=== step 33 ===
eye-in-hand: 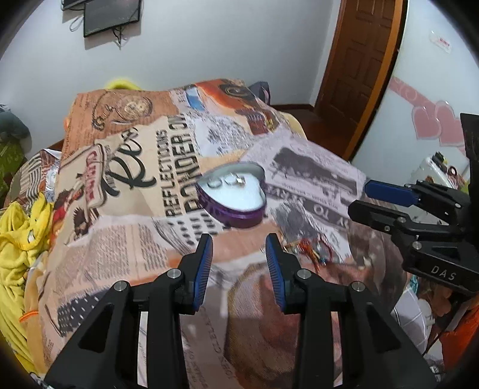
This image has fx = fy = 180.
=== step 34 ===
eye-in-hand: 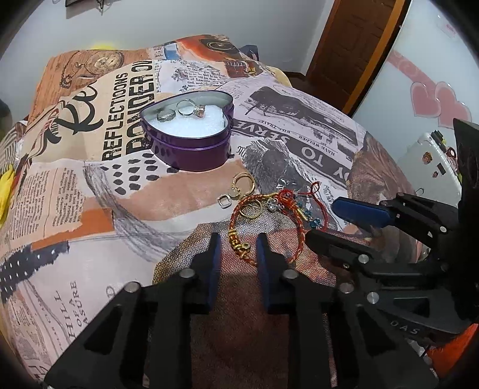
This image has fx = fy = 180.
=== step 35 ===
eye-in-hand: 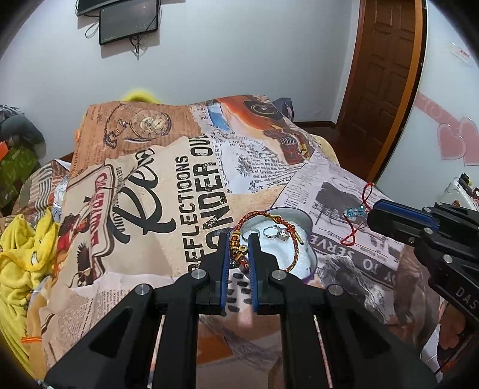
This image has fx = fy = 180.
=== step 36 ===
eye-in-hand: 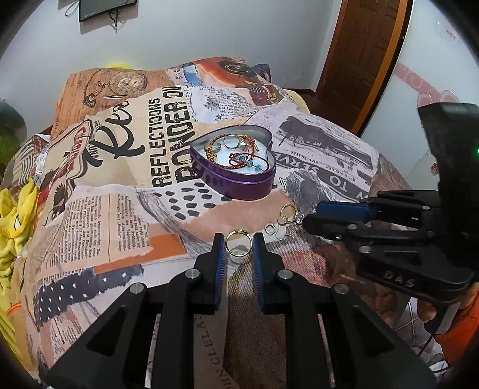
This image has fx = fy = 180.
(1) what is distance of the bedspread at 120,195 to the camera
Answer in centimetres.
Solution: 16
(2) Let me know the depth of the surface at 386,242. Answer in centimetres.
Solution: 8
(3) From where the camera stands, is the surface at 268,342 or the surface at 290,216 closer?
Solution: surface at 268,342
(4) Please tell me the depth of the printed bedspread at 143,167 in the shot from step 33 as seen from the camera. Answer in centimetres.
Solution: 29
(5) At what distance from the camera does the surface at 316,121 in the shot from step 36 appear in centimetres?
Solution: 32
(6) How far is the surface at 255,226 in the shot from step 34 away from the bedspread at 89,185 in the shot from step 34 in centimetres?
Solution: 15
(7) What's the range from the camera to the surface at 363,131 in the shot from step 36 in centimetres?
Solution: 102
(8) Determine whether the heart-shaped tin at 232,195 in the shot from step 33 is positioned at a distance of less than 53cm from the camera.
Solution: Yes.
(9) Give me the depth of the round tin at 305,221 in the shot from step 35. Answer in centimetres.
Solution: 21
